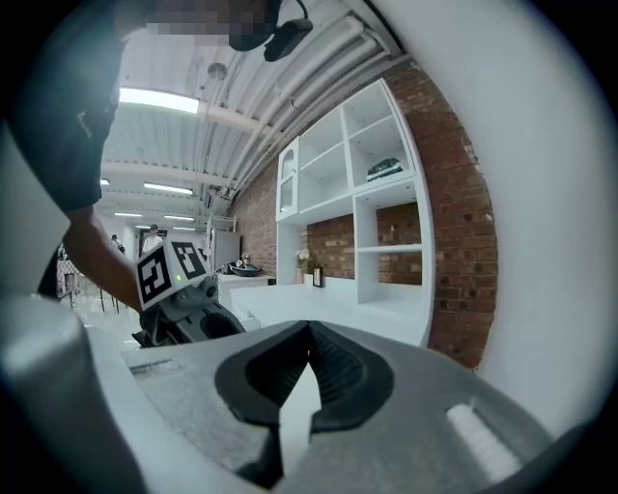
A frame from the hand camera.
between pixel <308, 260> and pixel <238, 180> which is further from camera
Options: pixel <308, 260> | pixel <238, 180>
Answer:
pixel <238, 180>
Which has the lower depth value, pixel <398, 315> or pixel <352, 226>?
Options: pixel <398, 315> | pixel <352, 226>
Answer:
pixel <398, 315>
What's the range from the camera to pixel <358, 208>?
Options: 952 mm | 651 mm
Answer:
651 mm
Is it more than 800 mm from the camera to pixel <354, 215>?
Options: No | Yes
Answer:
No
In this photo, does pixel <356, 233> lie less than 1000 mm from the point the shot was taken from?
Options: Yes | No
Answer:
Yes
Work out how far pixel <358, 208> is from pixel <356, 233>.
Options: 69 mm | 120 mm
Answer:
120 mm
